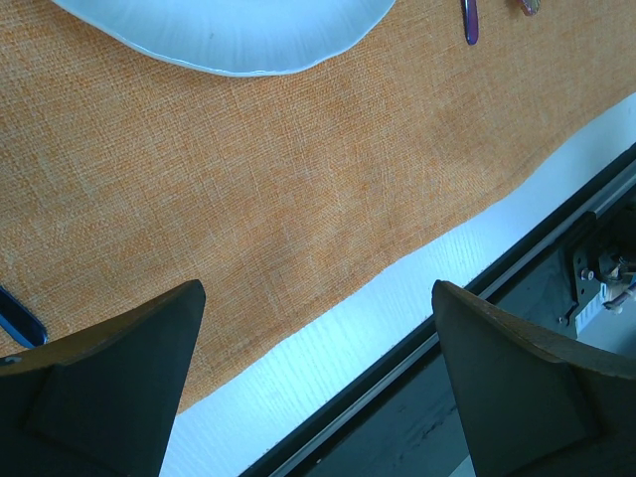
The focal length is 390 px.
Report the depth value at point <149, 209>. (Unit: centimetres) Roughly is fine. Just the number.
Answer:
18
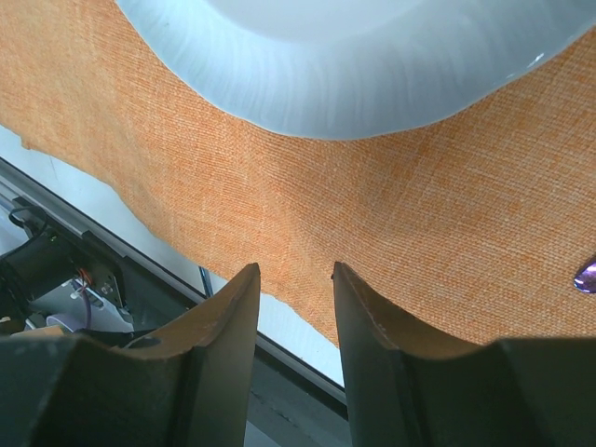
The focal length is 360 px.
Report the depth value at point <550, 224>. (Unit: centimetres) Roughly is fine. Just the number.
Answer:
14
